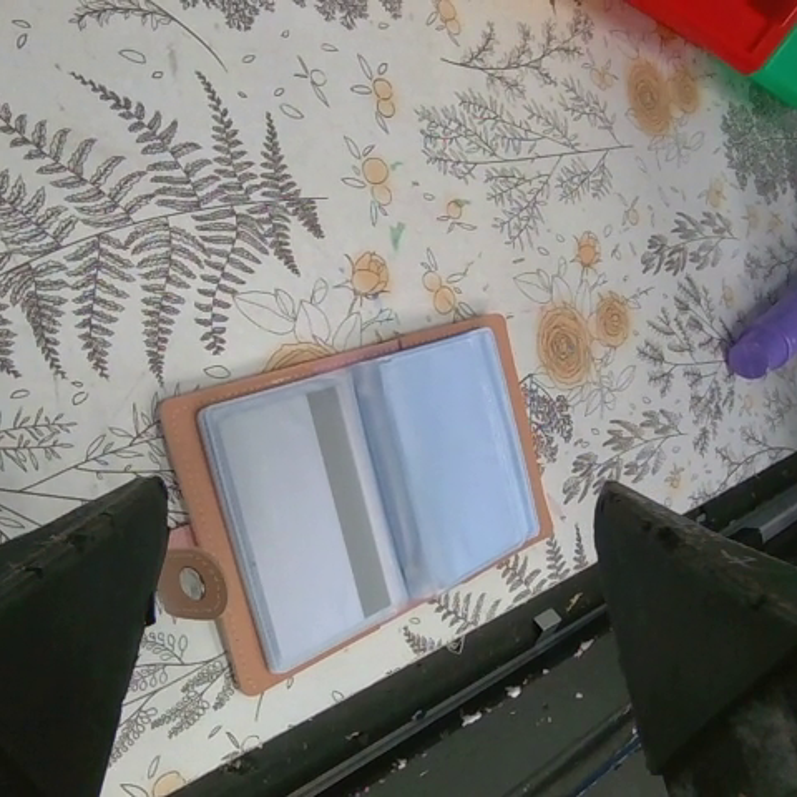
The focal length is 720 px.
I need the distance from the fingertips to the holder located at column 351, row 498. In inches, please. No need to be exact. Number only. 5
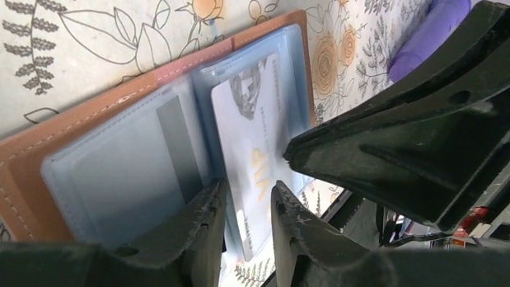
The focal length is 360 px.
I need the distance from the fingertips to the card holder located at column 7, row 164. In inches, please. No need to be exact. Number only. 3
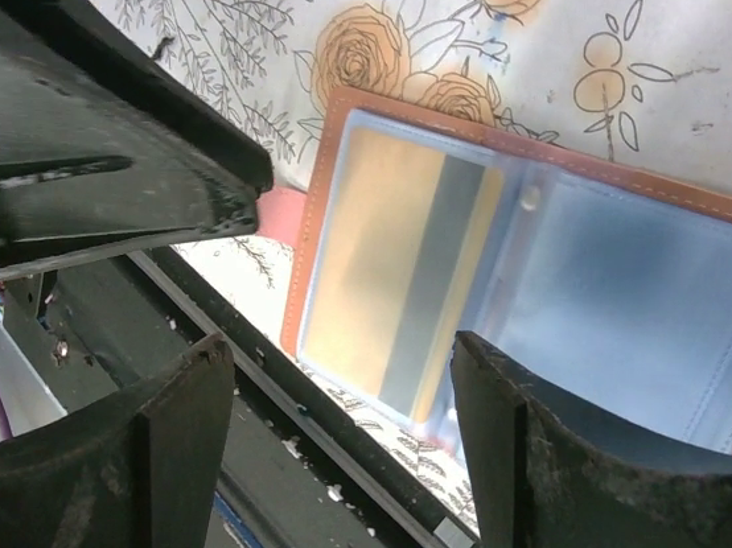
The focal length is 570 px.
I need the distance from the fingertips to the yellowish credit card located at column 401, row 268. In inches, please. No need to be exact. Number only. 2
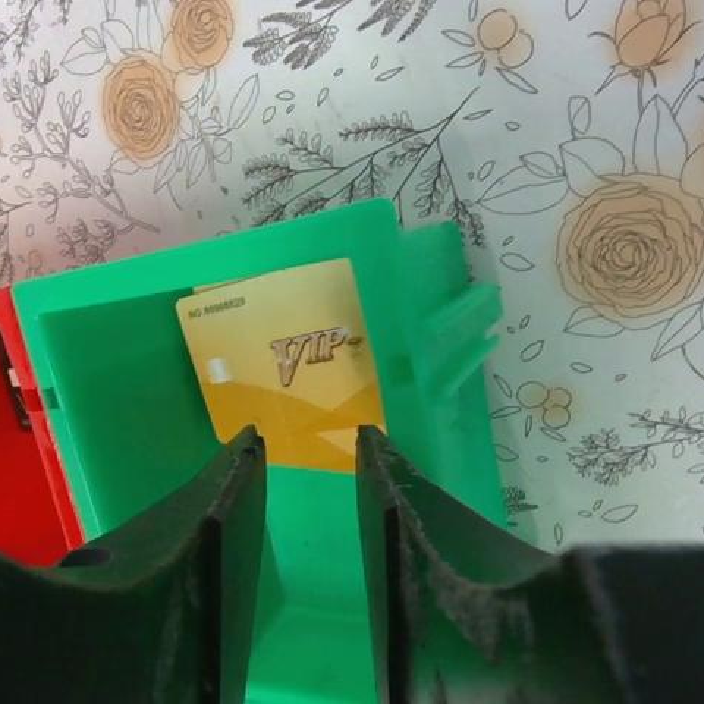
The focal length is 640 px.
I need the distance from the fingertips to the gold VIP card located at column 286, row 360. In inches, please. No need to be exact. Number only. 2
